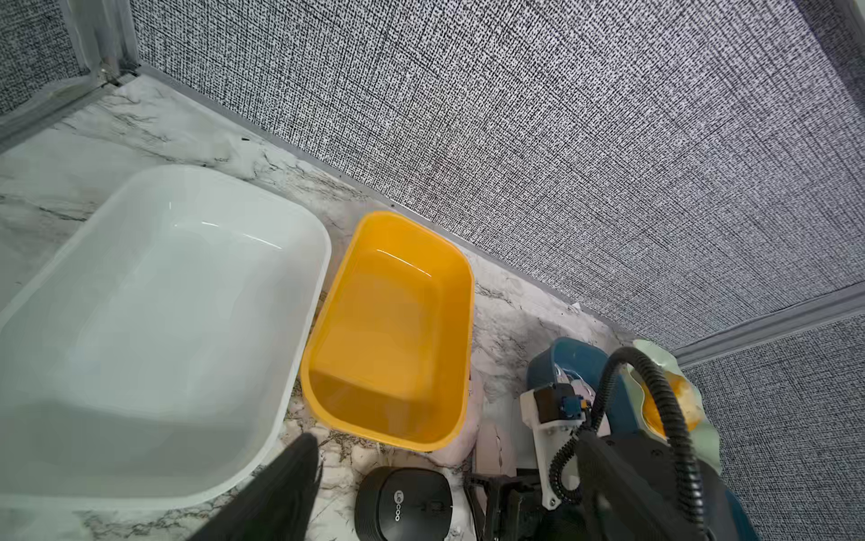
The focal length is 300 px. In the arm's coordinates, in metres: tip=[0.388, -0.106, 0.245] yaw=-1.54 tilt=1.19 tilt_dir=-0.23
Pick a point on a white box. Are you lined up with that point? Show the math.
White box: at (163, 304)
Going straight down, the gripper lands at: (295, 492)
Gap right in the picture ~ -0.142 m
Gap up in the picture ~ 0.123 m
Picture right, in the arm's axes = (cos(yaw), sin(yaw)) = (cos(-1.54), sin(-1.54)) = (0.031, -1.000)
Picture up, in the arm's axes = (-sin(yaw), cos(yaw)) = (1.000, 0.031)
Move = gap right * picture right + gap up * picture up = -0.142 * (0.031, -1.000) + 0.123 * (1.000, 0.031) = (0.119, 0.146) m
Goal = tip + move = (0.388, -0.106) + (0.119, 0.146) = (0.507, 0.040) m
Distance to move = sqrt(0.119**2 + 0.146**2) = 0.188 m
Lined up (within 0.02 m)? 0.188 >= 0.02, so no
